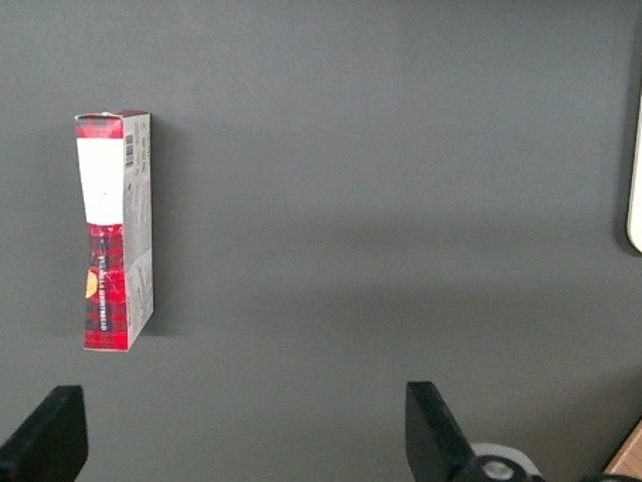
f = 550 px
[INFO] the point at (143, 311)/the point at (617, 348) closer to camera: the point at (143, 311)
[INFO] closer: the point at (92, 287) or the point at (356, 434): the point at (92, 287)
[INFO] measured depth of the point at (590, 362): 60.3 centimetres
[INFO] line length the point at (27, 240) to the point at (590, 362): 59.1 centimetres
